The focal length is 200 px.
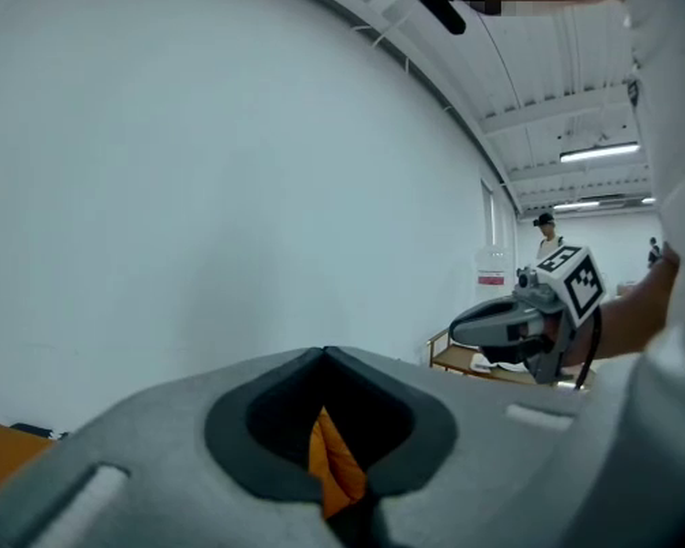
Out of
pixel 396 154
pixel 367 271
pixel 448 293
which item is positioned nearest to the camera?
pixel 367 271

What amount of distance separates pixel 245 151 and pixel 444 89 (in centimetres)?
181.9

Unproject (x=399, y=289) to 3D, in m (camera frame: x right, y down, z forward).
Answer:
(0.295, 0.083, 1.055)

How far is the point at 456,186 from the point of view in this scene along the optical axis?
157.3 centimetres

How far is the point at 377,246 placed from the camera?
0.934 meters

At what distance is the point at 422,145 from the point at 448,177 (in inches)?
15.91

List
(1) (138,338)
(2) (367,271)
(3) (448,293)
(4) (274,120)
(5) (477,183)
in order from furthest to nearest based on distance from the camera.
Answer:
1. (5) (477,183)
2. (3) (448,293)
3. (2) (367,271)
4. (4) (274,120)
5. (1) (138,338)

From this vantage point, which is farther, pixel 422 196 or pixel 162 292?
pixel 422 196

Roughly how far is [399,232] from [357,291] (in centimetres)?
40.8

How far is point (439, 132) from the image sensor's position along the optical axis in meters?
1.408

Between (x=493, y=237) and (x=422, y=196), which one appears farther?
(x=493, y=237)

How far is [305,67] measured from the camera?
63.2 cm

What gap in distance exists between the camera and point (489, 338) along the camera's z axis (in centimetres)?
20.2

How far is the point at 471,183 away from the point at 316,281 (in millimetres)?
2084

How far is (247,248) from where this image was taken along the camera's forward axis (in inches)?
22.72

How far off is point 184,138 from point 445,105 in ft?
7.224

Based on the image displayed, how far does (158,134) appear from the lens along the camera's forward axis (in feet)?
1.186

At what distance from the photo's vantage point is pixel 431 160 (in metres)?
1.278

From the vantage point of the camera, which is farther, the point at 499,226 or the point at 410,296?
the point at 499,226

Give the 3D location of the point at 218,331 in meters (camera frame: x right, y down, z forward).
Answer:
(-0.358, 0.178, 0.534)

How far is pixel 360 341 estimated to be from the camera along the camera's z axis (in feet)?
2.931

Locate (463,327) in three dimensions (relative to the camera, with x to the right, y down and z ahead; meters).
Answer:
(0.137, 0.062, 0.217)

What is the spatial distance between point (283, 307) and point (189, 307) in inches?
11.44
